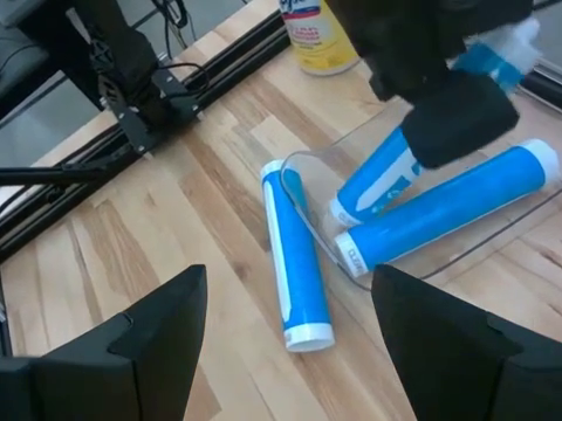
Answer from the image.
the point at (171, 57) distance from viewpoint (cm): 71.4
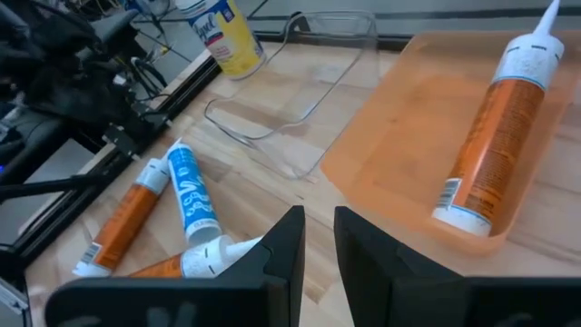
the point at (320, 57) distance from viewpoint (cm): 59.6
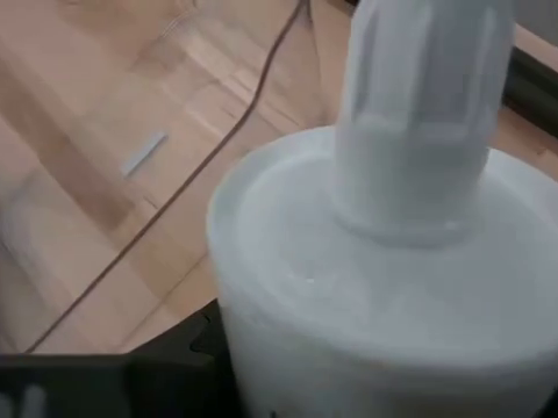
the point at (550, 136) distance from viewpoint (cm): 19.6
